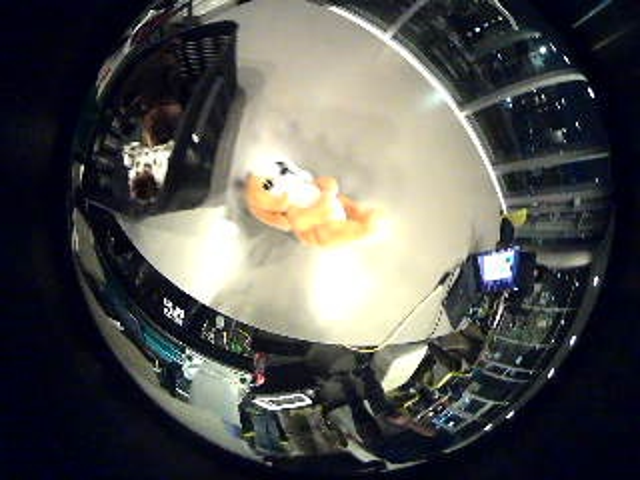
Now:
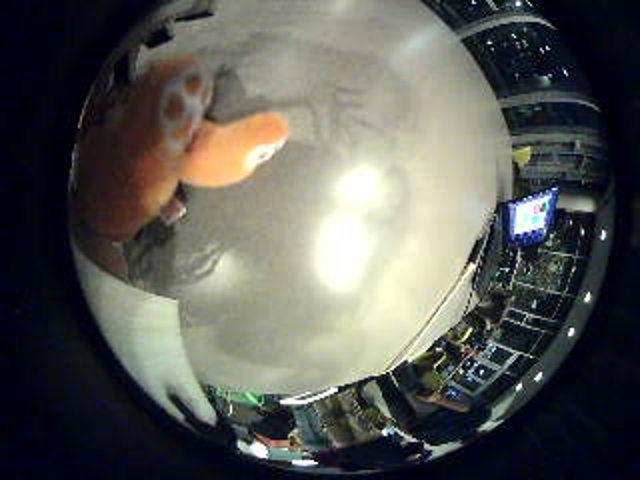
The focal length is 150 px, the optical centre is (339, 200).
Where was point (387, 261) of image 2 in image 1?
[397, 263]
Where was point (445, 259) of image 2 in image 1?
[422, 274]
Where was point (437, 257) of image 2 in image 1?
[418, 271]
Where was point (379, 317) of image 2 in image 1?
[389, 290]
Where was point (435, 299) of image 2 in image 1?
[416, 297]
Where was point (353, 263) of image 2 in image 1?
[386, 259]
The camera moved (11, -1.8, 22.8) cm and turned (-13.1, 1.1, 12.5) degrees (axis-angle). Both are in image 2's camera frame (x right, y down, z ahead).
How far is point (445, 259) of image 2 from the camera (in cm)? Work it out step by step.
Match in image 1: (422, 274)
Lens distortion: too large to triangulate
Estimated depth ≈ 18.4 cm
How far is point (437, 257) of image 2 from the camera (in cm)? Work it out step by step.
Match in image 1: (418, 271)
Lens distortion: too large to triangulate
Estimated depth ≈ 17.3 cm
